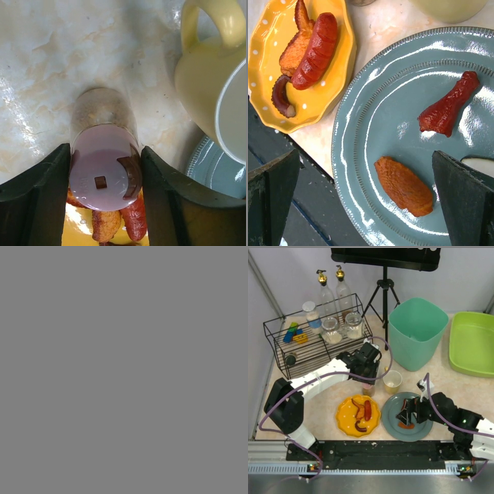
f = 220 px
Taking depth into account, the point at (144, 75) and the small spice jar at pixel (103, 169) are 12.4cm apart.
The distance from the camera to the small spice jar at pixel (103, 169) is 12.2cm.
Between the point at (60, 204) and the point at (153, 83), the distance is 15.4cm.
